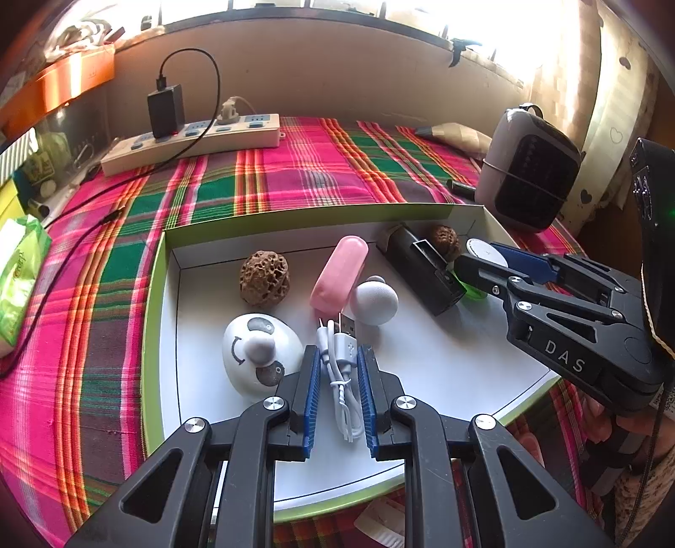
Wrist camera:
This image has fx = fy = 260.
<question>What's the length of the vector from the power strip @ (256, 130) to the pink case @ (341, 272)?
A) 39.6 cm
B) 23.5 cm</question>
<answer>B)</answer>
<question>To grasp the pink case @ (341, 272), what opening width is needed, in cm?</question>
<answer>1.8 cm</answer>
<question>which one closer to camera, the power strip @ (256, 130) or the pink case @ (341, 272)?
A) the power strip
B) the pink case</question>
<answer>B)</answer>
